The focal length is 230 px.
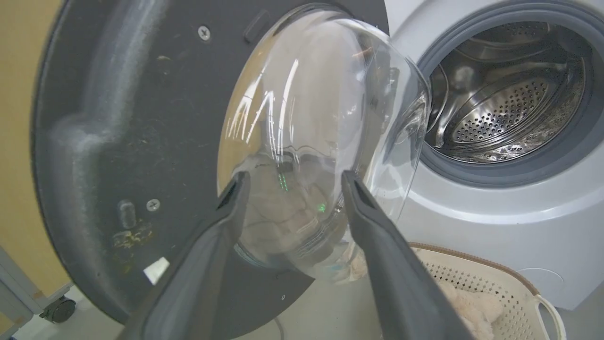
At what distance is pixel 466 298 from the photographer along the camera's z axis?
46.7 cm

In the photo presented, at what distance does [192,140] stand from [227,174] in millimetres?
33

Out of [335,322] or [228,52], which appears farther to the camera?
[335,322]

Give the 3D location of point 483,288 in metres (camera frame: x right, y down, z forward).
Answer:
(0.423, 0.283, 0.514)

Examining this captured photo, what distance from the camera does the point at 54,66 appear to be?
4.09 inches

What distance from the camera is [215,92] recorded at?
0.507 feet

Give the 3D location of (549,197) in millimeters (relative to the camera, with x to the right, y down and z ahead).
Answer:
(490, 61, 429)

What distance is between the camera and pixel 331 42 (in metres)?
0.17

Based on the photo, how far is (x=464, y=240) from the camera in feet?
1.72

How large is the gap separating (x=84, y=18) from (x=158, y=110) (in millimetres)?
54

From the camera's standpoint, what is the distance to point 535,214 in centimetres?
44.9

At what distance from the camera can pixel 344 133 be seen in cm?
18.7

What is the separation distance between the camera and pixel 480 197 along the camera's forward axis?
48.5cm

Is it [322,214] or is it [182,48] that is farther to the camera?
[322,214]

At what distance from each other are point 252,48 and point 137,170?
11.1cm

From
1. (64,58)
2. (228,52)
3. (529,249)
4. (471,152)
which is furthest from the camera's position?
(471,152)

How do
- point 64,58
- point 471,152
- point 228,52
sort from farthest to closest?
1. point 471,152
2. point 228,52
3. point 64,58

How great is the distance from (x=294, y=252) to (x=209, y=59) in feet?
0.53

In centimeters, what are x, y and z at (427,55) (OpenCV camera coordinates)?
(22.9, -19.9, 40.8)

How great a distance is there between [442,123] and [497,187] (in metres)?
0.38

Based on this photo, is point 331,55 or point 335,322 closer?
point 331,55

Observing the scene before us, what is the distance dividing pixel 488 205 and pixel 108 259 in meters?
0.63

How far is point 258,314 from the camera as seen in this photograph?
261mm
